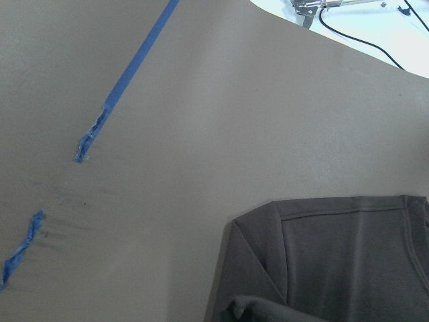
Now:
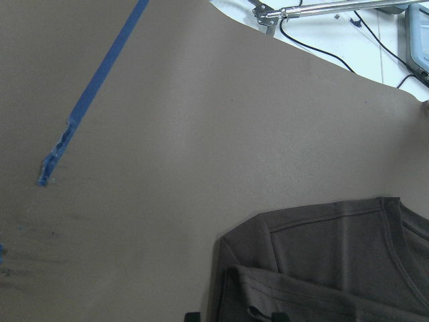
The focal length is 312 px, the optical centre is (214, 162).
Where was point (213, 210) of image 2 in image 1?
[229, 195]
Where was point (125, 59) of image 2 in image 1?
[158, 50]
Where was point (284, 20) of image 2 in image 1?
[324, 9]
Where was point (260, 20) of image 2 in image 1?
[298, 10]
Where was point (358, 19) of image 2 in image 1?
[407, 7]
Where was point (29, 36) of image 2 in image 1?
[73, 28]
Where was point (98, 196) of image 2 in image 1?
[125, 175]
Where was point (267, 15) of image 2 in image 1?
[306, 5]
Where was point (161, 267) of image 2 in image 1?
[176, 242]
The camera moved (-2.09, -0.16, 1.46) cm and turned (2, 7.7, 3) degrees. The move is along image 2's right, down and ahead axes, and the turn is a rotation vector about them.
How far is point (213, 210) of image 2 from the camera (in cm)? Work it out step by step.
Same point in image 1: (229, 195)
Lens distortion: small
With the camera's turn undone = (229, 195) rotated by (-2, -7.7, -3) degrees = (189, 206)
Parallax in x = 189 − 213 = -24 px
Pixels from centre = 189 − 214 = -25 px
Depth = (focal length × move right − pixels from centre × move ahead) ÷ parallax = (312 × (-2.09) − (-25) × 1.46) ÷ (-24) = (-652.08 − (-36.5)) ÷ (-24) = -615.58 ÷ (-24) = 25.6 cm
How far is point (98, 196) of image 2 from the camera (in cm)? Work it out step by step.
Same point in image 1: (125, 175)
Lens distortion: small
With the camera's turn undone = (125, 175) rotated by (-2, -7.7, -3) degrees = (78, 193)
Parallax in x = 78 − 98 = -20 px
Pixels from centre = 78 − 214 = -136 px
Depth = (focal length × move right − pixels from centre × move ahead) ÷ parallax = (312 × (-2.09) − (-136) × 1.46) ÷ (-20) = (-652.08 − (-198.56)) ÷ (-20) = -453.52 ÷ (-20) = 22.7 cm
